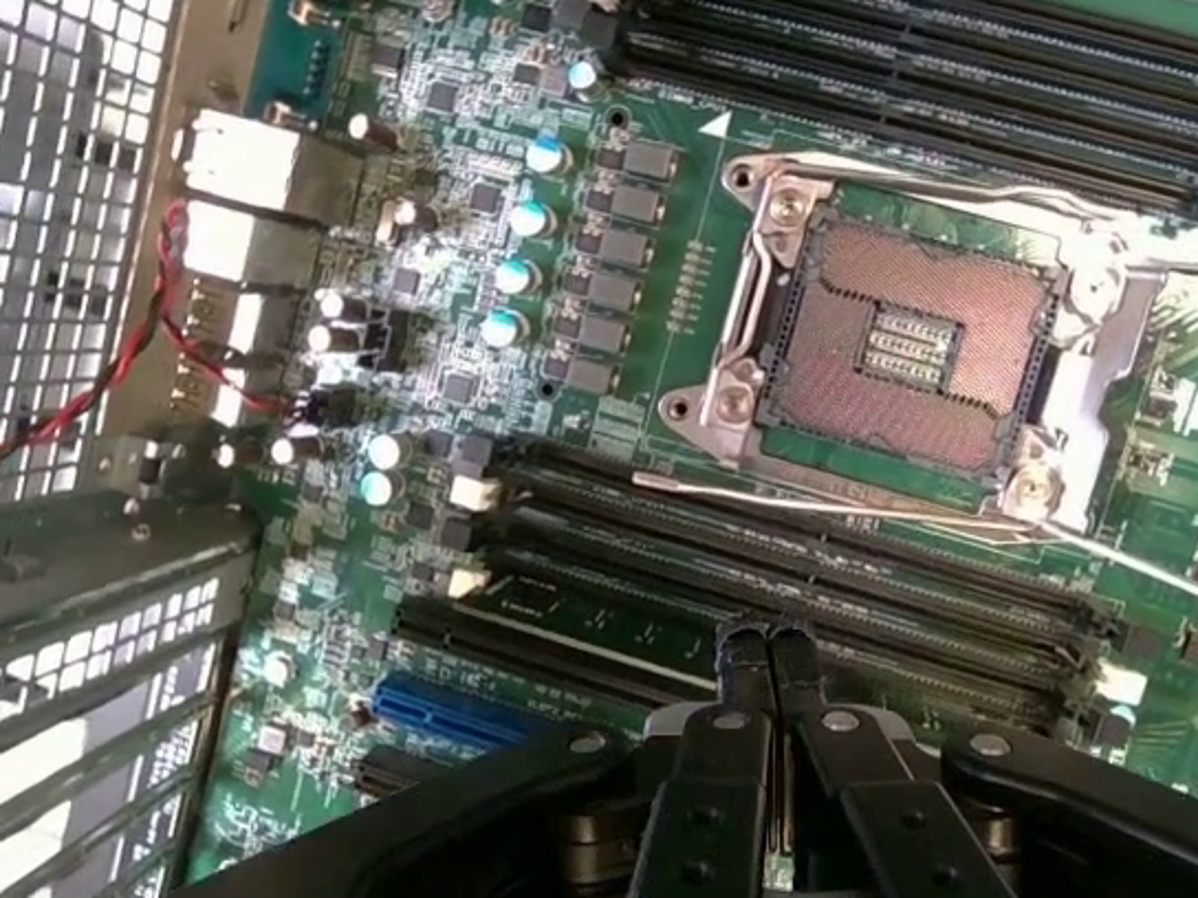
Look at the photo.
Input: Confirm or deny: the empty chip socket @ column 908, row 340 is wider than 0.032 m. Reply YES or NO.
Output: YES
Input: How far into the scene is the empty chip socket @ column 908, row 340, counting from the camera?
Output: 0.198 m from the camera.
